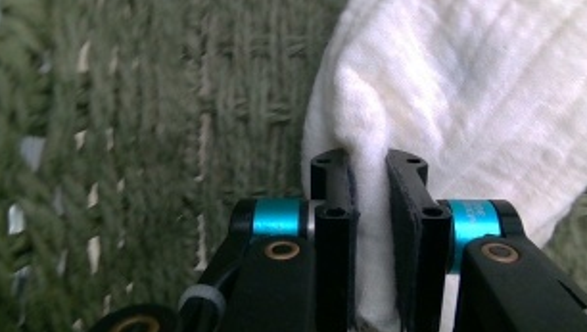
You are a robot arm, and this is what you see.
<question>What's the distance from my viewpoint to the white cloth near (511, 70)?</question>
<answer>9 cm</answer>
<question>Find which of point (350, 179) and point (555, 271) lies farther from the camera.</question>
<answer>point (350, 179)</answer>
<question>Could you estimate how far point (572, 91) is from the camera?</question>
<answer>9 cm</answer>
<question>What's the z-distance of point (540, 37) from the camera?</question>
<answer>9 cm</answer>
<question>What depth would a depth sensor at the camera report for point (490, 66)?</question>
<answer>10 cm</answer>
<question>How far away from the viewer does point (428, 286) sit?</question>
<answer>8 cm</answer>
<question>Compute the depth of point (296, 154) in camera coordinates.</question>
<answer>14 cm</answer>
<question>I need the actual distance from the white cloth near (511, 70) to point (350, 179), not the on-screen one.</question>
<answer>5 cm</answer>
